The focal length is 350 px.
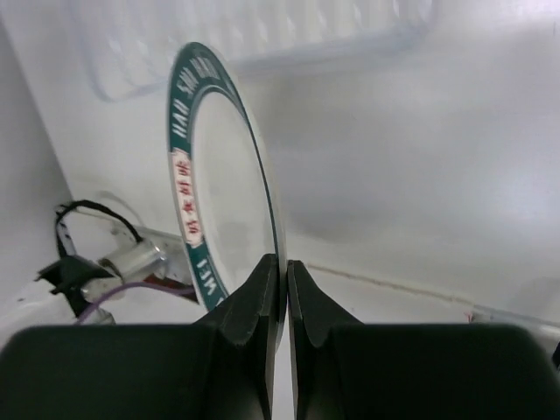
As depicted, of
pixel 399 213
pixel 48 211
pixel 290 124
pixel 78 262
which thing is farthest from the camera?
pixel 48 211

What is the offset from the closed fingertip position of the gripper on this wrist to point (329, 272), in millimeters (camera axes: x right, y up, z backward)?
(53, -47, -258)

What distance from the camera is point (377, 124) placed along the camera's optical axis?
0.999 feet

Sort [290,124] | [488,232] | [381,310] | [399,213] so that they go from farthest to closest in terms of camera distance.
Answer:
[381,310] → [290,124] → [399,213] → [488,232]

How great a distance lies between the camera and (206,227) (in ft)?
0.885

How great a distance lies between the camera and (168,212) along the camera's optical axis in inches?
21.19

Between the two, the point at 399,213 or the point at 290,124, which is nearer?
the point at 399,213

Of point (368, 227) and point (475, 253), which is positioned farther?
point (368, 227)

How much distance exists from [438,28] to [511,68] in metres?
0.059

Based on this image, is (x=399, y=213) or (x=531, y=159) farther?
(x=399, y=213)

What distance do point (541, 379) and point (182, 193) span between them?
25.9 centimetres

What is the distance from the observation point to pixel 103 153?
571mm

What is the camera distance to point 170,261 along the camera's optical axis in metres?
0.584

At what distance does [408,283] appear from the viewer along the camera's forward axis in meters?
0.354

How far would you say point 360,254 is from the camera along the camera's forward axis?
1.219ft

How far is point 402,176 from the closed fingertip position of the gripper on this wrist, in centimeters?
20.3

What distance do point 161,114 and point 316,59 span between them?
23.9 cm

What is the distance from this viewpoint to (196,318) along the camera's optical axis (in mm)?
623

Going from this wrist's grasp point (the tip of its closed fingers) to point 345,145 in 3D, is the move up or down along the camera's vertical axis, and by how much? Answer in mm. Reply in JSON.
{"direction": "up", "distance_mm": 87}

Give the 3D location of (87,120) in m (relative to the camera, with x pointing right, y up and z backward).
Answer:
(-0.323, 0.153, -0.555)

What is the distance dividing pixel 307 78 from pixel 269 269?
248mm

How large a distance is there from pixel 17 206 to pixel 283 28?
0.728 metres

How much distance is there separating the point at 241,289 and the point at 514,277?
28.7 centimetres

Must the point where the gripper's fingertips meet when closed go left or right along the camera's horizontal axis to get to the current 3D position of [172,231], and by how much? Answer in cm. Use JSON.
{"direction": "left", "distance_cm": 18.0}

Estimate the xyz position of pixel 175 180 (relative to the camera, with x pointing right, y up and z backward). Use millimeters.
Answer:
(-85, 26, -264)

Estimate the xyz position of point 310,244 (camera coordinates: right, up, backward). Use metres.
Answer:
(0.028, -0.035, -0.405)

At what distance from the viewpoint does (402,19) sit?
10.28 inches
